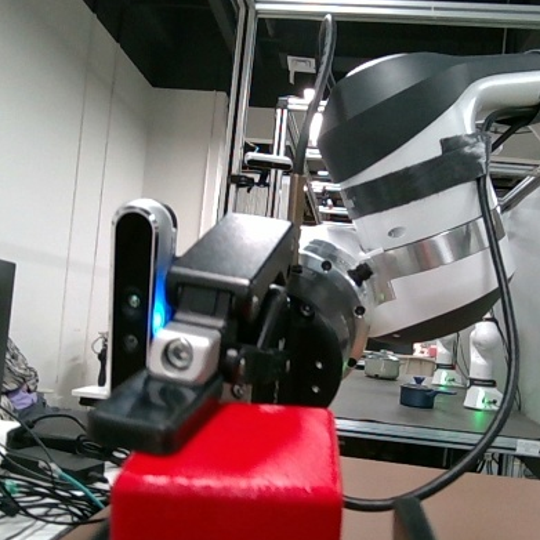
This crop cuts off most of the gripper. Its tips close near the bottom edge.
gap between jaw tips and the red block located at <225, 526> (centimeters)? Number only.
5.3
